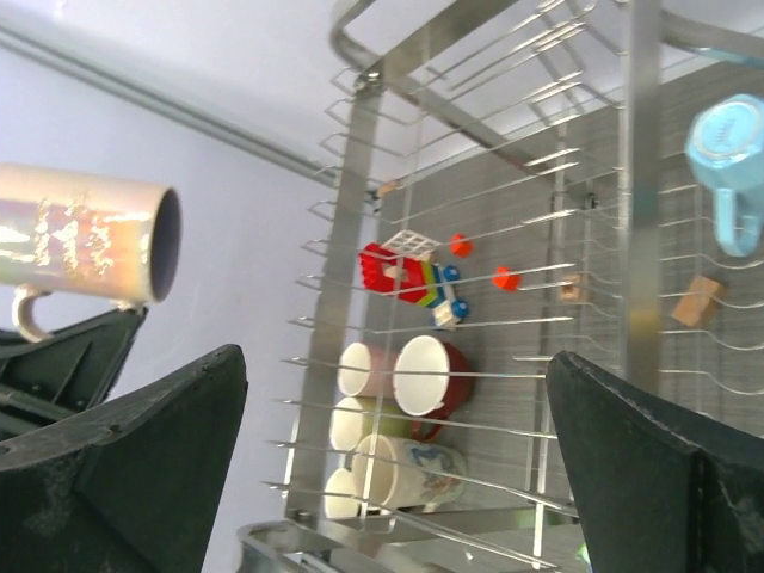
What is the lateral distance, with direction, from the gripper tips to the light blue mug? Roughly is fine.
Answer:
Approximately 27 centimeters to the right.
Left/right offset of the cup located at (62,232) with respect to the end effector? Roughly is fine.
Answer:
Roughly 22 centimeters to the left for the cup located at (62,232).
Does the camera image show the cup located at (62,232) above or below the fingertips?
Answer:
The cup located at (62,232) appears above the fingertips in the camera image.
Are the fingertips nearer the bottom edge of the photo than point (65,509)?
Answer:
Nope.
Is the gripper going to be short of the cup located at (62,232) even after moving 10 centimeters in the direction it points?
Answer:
Yep
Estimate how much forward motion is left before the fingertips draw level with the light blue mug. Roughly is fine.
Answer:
24 centimeters.
